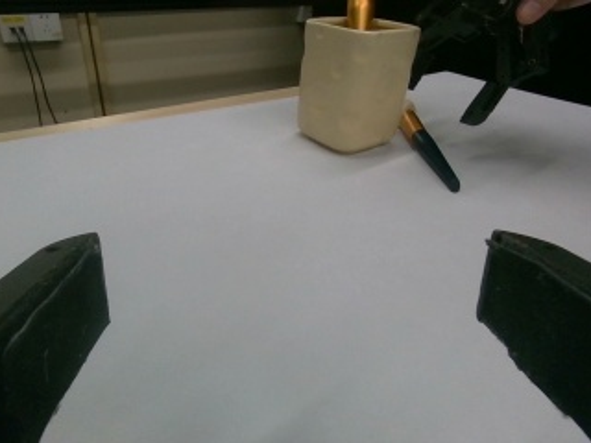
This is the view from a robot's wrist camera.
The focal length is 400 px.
Measured across, the cup comes to 0.095 m.
The z-distance from the camera to the cup is 0.340 m.
